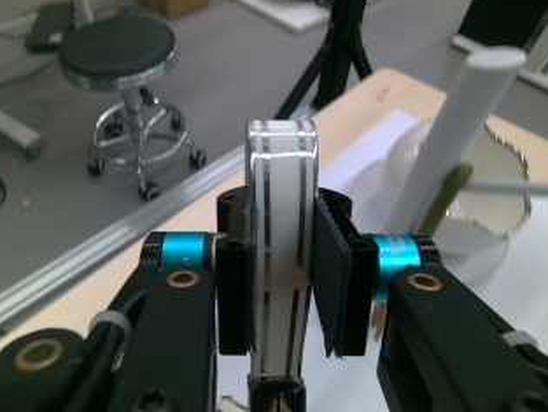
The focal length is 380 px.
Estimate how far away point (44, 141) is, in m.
1.401
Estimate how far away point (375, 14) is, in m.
2.148
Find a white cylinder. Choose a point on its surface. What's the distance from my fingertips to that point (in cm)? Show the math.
Where the fingertips would meet: at (275, 226), depth ≈ 11.4 cm
White cylinder: at (492, 65), depth ≈ 14.8 cm
Ahead = object depth - fingertip depth = 14.8 - 11.4 = 3.4 cm
Right of the fingertips ≈ 8.8 cm
Down from the fingertips ≈ -6.1 cm
Total distance = √(ahead² + right² + down²) = √(3.4² + 8.8² + (-6.1)²) = 11.2 cm
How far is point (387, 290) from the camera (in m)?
0.076
